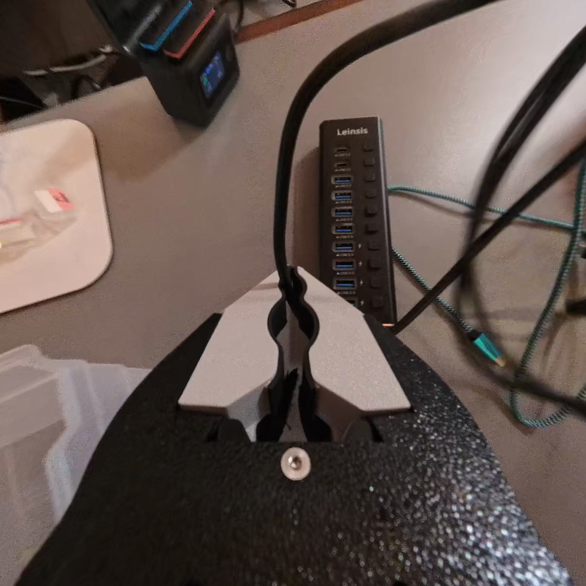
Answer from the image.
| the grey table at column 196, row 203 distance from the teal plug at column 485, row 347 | 0.25 metres |
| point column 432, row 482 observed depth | 0.05 metres |
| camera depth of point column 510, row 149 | 0.22 metres |
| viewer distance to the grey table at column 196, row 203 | 0.21 metres |
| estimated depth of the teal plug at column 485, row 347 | 0.17 metres |
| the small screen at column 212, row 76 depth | 0.20 metres |
